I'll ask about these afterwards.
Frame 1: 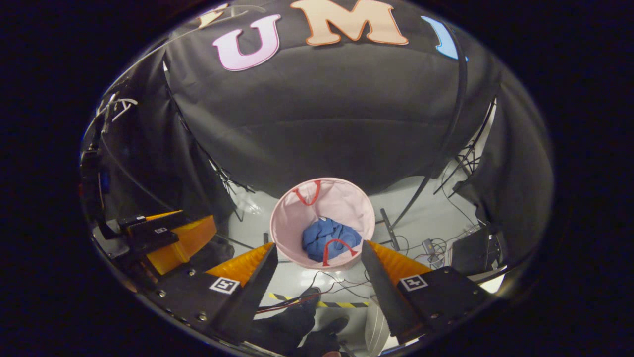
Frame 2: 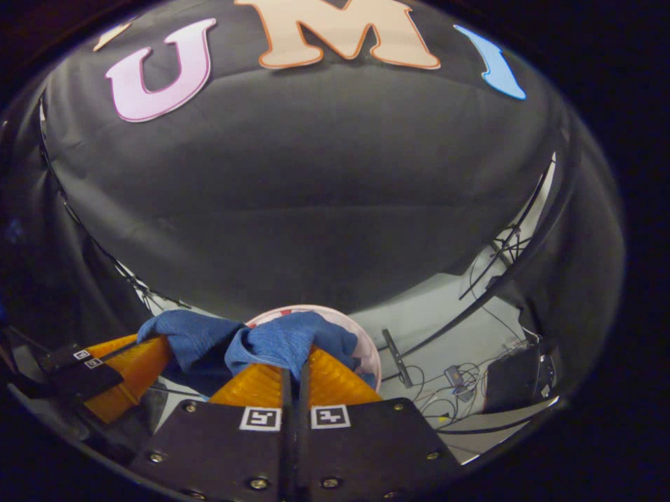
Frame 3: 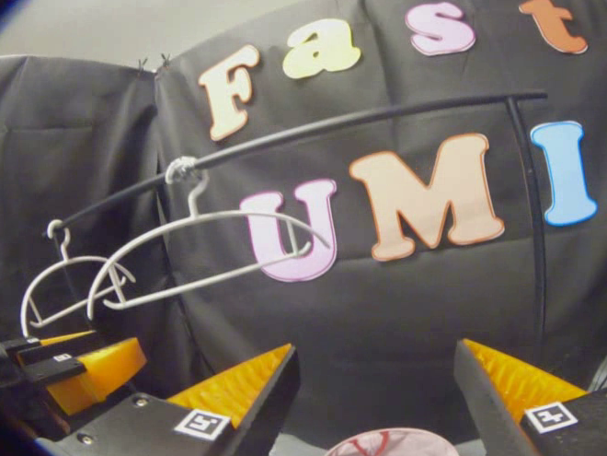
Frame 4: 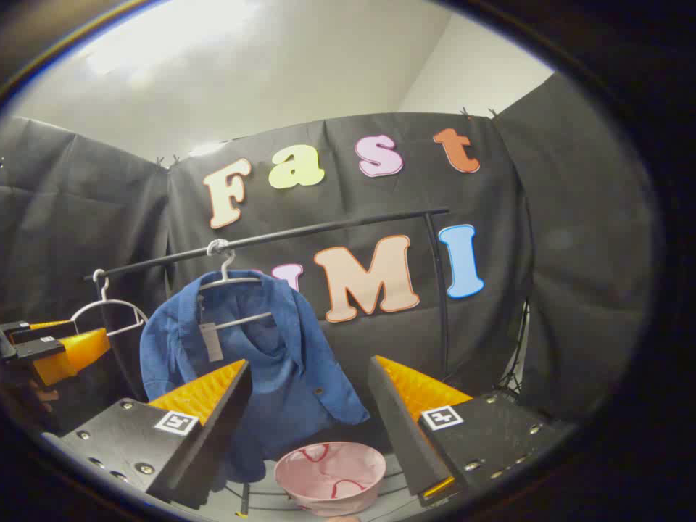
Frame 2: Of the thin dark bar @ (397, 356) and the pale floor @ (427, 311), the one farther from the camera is the pale floor.
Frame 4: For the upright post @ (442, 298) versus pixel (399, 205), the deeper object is pixel (399, 205).
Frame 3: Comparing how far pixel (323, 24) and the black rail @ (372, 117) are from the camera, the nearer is the black rail @ (372, 117).
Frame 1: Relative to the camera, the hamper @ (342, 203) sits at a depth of 75.1 cm.
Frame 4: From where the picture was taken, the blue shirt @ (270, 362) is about 47.2 cm away.
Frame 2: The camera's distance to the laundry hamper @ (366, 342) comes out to 47.6 cm.
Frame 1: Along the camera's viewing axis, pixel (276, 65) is 39.1 cm out.
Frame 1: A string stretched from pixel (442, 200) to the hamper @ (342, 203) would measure 86.4 cm.
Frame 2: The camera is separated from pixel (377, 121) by 34.6 cm.
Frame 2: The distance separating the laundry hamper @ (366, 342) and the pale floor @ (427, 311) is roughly 67.4 cm.
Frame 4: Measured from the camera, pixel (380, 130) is 93.4 cm away.
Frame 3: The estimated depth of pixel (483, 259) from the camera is 63.4 cm.
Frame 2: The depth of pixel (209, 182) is 39.2 cm.
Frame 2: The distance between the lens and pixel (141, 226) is 43.0 cm.
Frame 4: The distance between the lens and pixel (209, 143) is 99.5 cm.
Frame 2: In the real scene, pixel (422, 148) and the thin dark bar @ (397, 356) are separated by 85.8 cm, point to point.
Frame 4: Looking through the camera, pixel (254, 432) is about 40.9 cm away.
